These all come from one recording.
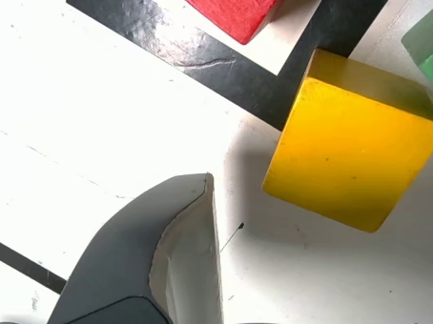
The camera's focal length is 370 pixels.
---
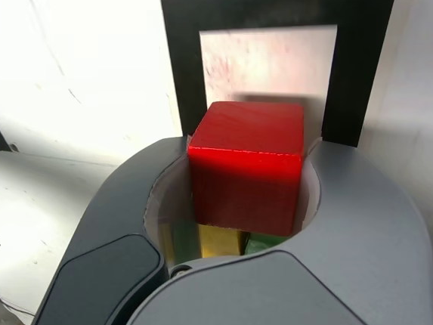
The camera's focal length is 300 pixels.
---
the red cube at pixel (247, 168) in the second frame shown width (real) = 4 centimetres
